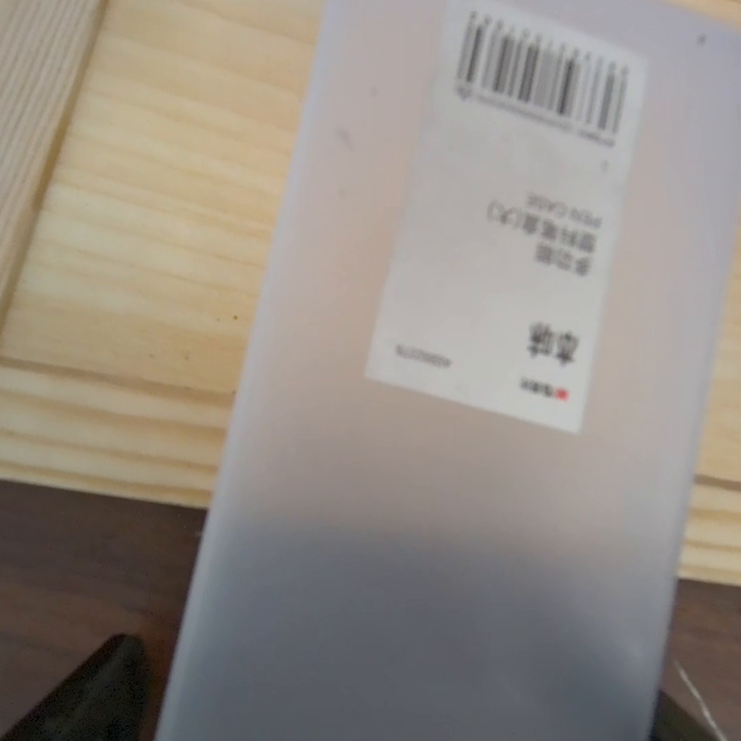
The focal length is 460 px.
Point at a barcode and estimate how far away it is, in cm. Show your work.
Location: (522, 69)
Edges: (462, 48), (623, 105)
Size in pixels = √((623 − 462)² + (105 − 48)²) = 171 px
Physical size ≈ 2.8 cm
Depth = focal length × physical size / size in pixels = 460 × 2.8 / 171 = 7.5 cm
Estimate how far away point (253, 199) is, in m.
0.114
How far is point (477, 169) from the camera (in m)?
0.073
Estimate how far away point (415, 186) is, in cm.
7.2
